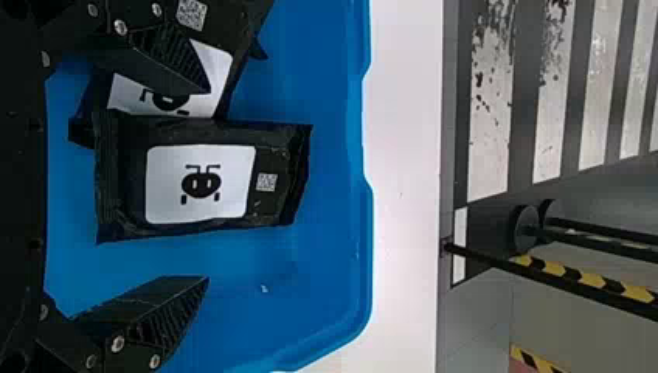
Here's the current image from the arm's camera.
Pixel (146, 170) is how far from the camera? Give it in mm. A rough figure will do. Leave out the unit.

185

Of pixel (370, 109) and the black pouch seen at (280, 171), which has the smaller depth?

black pouch seen at (280, 171)

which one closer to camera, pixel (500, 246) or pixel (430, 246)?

pixel (430, 246)

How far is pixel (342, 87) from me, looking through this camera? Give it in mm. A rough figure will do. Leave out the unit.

236

